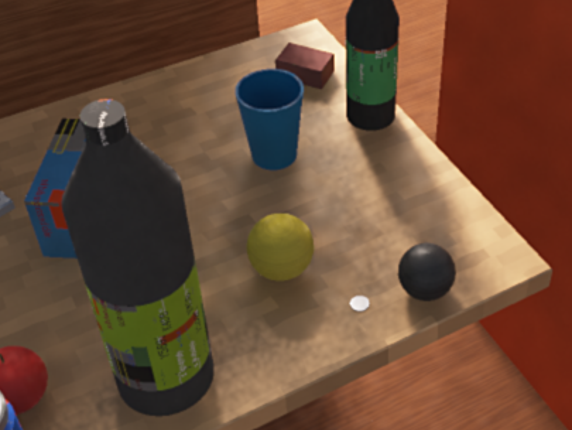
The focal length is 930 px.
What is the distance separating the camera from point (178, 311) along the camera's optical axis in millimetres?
758

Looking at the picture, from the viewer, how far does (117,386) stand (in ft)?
2.785

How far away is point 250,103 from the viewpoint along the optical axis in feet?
3.428

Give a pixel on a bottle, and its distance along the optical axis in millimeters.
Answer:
(372, 41), 1005 millimeters

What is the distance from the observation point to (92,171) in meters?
0.665

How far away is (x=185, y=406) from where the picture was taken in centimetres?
84.4

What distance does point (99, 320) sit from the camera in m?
0.770

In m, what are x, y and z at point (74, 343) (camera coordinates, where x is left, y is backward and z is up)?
(0.199, -0.906, -0.120)

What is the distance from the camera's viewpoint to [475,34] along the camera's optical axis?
1.328 metres

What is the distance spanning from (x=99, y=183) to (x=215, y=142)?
17.21 inches

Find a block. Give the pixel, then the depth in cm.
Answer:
(307, 64), 114.4 cm

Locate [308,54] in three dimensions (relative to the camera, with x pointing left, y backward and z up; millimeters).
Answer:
(-28, -1158, 200)

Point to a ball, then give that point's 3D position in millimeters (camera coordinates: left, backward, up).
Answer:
[280,246], at (5, -898, -30)

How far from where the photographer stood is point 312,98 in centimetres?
114.3
